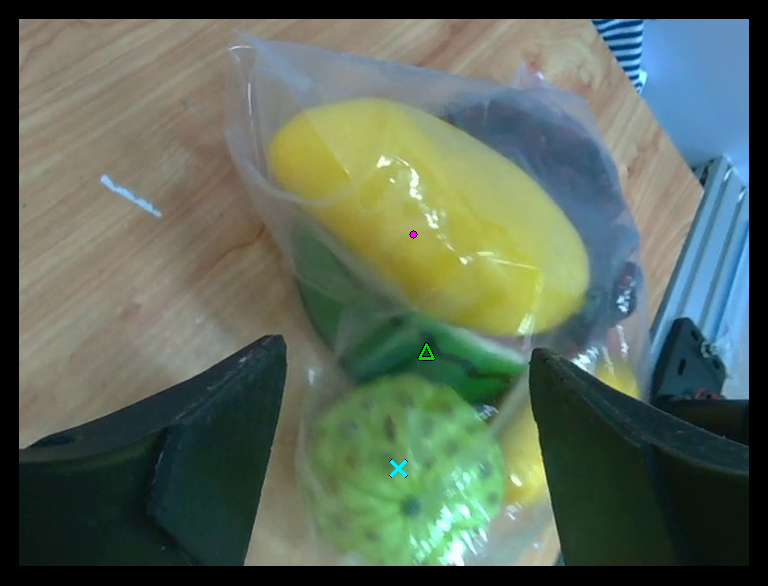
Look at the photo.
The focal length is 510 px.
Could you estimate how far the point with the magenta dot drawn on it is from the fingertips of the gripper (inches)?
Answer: 1.5 inches.
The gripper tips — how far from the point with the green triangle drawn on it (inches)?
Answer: 1.7 inches.
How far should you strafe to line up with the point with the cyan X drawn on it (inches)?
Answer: 0.1 inches to the left.
